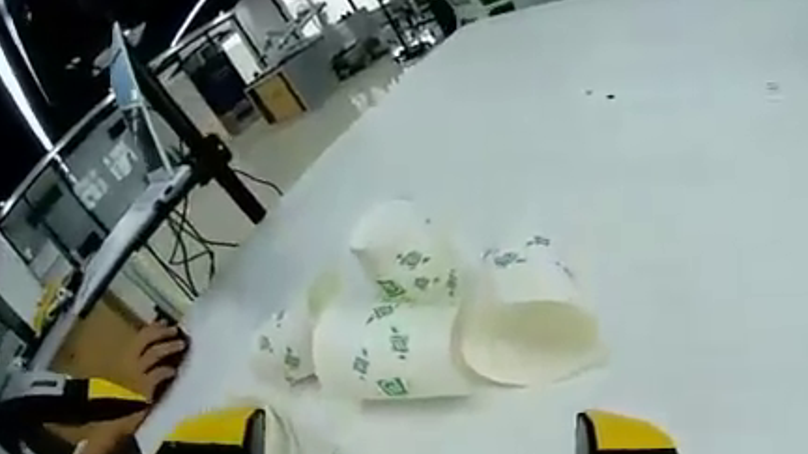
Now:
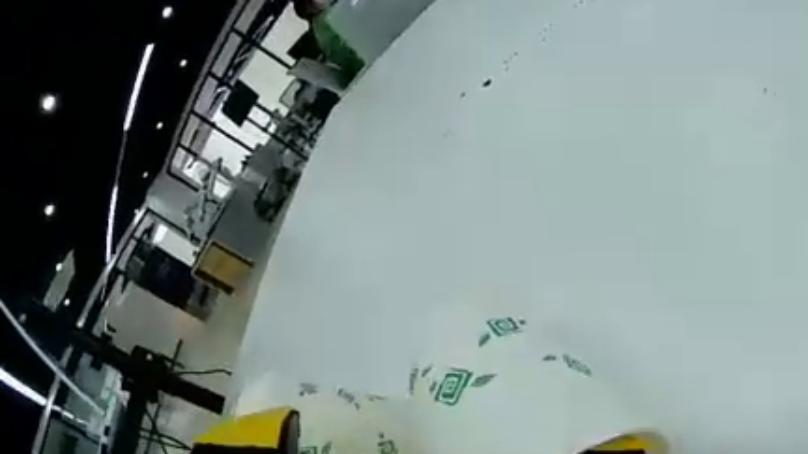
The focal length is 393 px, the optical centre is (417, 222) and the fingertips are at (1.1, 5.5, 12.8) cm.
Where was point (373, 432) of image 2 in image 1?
[448, 264]
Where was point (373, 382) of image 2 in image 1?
[444, 236]
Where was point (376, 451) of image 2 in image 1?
[447, 277]
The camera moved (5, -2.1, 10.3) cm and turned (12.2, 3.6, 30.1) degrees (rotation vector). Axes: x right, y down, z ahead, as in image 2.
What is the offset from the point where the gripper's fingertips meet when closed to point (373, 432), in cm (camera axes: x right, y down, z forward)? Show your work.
In image 1: (448, 264)
Lens distortion: too large to triangulate
Depth ≈ 15.2 cm
Right of the camera ≈ -1.9 cm
Down from the camera ≈ 9.1 cm
Offset = (right, down, depth) − fingertips = (-1.9, 9.1, 15.2) − (1.1, 5.5, 12.8) = (-3.0, 3.6, 2.4) cm
Would the fingertips close on that exact spot? no
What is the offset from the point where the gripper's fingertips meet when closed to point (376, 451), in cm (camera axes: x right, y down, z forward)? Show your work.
In image 1: (447, 277)
Lens distortion: too large to triangulate
Depth ≈ 14.7 cm
Right of the camera ≈ -1.7 cm
Down from the camera ≈ 9.8 cm
Offset = (right, down, depth) − fingertips = (-1.7, 9.8, 14.7) − (1.1, 5.5, 12.8) = (-2.8, 4.3, 1.9) cm
Would the fingertips close on that exact spot? no
